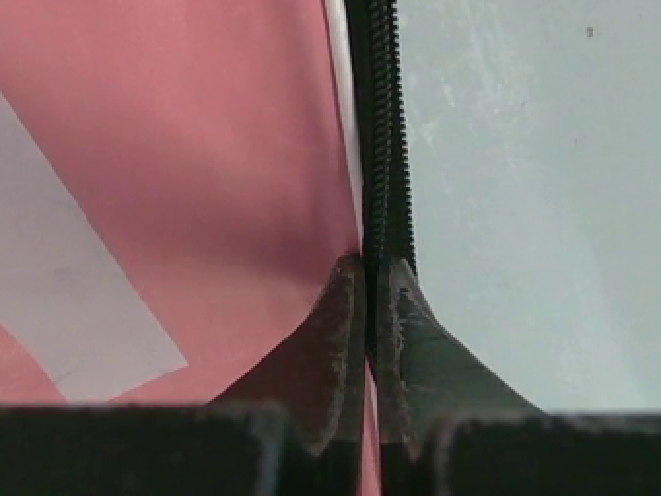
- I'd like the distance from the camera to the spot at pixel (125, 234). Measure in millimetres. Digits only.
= 163
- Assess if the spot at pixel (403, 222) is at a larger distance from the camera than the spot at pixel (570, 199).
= No.
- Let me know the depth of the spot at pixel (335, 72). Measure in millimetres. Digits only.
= 150
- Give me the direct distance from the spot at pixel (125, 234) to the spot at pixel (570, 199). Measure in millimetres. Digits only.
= 123
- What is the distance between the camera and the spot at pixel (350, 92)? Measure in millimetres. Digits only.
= 149
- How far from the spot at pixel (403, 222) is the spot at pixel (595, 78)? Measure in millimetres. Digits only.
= 85
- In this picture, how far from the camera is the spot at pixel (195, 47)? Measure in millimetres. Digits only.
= 148
